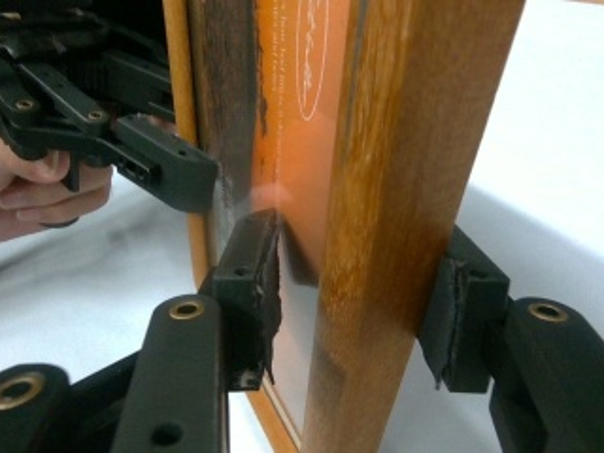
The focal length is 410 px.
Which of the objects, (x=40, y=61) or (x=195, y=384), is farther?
(x=40, y=61)

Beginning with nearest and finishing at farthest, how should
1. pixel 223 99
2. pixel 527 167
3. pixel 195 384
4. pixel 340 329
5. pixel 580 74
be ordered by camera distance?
pixel 195 384
pixel 340 329
pixel 223 99
pixel 527 167
pixel 580 74

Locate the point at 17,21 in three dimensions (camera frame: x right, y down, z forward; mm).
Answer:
(-115, -83, 165)

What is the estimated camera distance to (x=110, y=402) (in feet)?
0.211

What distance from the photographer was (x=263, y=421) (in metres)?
0.157

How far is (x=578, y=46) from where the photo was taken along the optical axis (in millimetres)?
276

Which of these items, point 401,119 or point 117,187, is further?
point 117,187

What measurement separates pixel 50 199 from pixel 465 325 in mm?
217

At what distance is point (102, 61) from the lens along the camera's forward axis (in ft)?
0.605

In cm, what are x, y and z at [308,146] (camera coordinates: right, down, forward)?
(0.1, -1.7, 8.5)

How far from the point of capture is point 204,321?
0.216 feet

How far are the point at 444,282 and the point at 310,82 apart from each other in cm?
4.6

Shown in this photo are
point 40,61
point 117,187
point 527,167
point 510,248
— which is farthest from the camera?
point 117,187

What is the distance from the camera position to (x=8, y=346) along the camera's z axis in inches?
9.54

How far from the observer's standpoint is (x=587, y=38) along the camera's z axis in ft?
0.913

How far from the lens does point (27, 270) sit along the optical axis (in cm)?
29.2

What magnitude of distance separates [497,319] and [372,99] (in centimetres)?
4.4

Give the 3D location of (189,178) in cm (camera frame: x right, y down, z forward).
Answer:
(-3.8, -1.7, 14.1)

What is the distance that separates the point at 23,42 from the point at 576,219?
0.244m

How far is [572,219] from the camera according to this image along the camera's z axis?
0.607 ft

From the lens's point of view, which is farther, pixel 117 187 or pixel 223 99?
pixel 117 187

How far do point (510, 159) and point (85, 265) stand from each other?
0.891ft

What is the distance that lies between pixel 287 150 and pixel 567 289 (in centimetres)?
13.8
